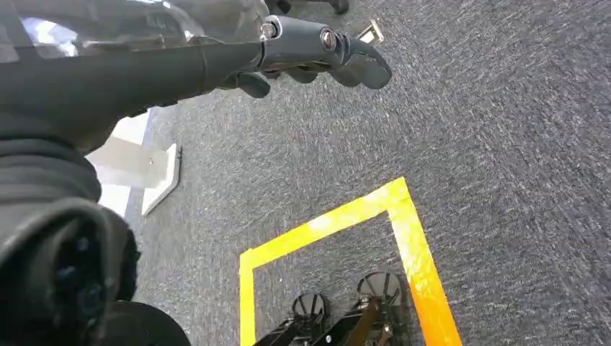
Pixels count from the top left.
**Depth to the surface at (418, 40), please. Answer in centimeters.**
About 75.1cm.

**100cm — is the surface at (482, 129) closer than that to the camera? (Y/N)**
Y

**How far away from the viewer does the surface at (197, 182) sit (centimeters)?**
Its depth is about 138.8cm.

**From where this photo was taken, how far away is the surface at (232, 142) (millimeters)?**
About 1263mm from the camera.

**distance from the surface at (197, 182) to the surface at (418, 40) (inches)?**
It's about 42.0in.

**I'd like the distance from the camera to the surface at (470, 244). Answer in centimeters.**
Roughly 54.9cm from the viewpoint.

